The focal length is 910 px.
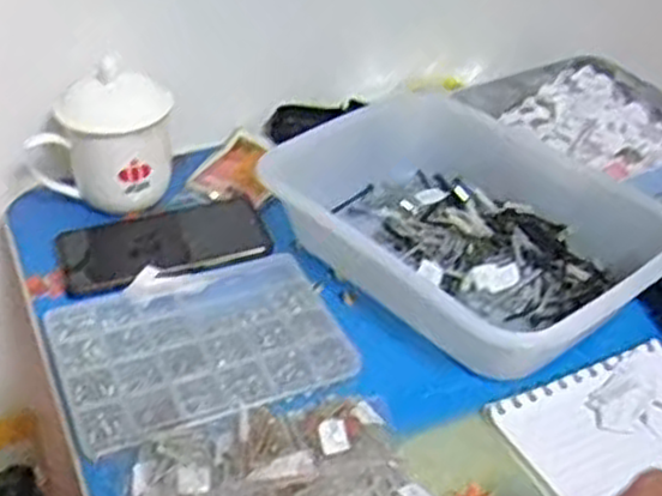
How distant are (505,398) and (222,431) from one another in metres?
0.19

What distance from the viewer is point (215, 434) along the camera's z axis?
0.56 meters

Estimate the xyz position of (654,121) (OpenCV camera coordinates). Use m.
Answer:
(0.303, -0.119, 0.865)

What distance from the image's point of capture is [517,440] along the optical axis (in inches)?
22.99

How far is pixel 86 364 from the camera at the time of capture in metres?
0.60

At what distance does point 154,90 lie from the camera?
28.70 inches

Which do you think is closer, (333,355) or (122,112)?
(333,355)

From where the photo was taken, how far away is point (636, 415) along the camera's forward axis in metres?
0.59

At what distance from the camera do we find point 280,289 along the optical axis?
26.69 inches

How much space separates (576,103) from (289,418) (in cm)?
47.7

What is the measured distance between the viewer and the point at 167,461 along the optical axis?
1.784 feet

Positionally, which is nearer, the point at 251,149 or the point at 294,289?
the point at 294,289

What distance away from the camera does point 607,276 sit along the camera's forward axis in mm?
698

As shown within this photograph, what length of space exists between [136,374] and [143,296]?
84 millimetres

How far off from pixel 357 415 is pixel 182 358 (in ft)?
0.43

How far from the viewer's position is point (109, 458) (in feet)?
1.82

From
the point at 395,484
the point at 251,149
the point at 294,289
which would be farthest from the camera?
the point at 251,149

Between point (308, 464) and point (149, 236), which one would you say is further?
point (149, 236)

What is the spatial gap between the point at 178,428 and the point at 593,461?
0.855 feet

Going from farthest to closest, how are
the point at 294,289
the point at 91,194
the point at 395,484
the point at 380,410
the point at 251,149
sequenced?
1. the point at 251,149
2. the point at 91,194
3. the point at 294,289
4. the point at 380,410
5. the point at 395,484

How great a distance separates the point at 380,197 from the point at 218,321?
8.59 inches

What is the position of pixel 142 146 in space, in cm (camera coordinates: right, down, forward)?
(-15.0, -8.1, 71.6)

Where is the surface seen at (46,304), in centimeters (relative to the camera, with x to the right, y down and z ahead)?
(-21.4, 4.3, 67.3)
